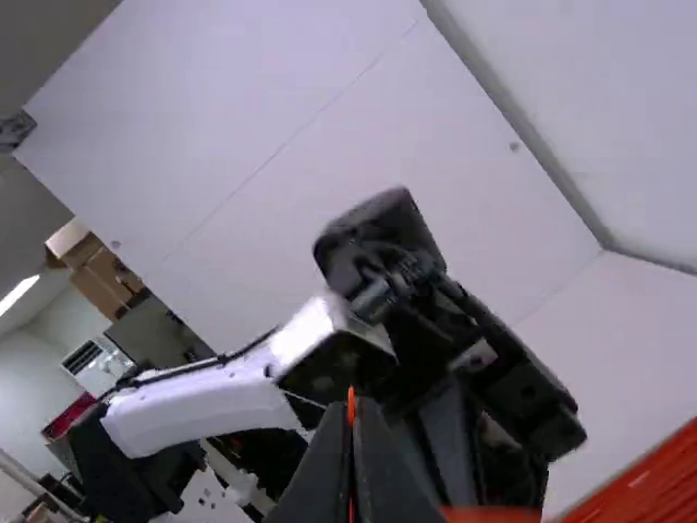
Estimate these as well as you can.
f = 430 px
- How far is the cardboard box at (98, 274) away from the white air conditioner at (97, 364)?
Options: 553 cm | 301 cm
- 301 cm
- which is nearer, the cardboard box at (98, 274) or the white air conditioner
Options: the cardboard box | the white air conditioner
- the cardboard box
